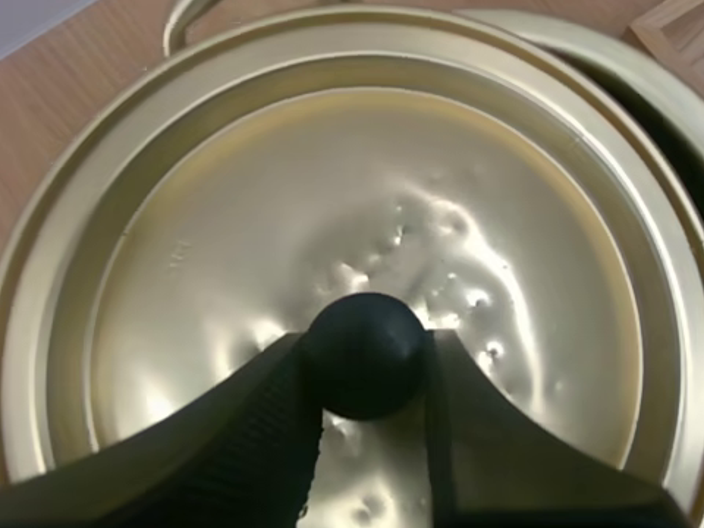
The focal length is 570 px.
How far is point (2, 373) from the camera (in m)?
0.129
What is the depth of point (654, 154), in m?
0.139
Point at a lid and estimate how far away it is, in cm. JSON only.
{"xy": [313, 157], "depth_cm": 14.2}
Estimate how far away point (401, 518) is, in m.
0.130
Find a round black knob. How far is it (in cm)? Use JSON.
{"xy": [364, 343], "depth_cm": 12.1}
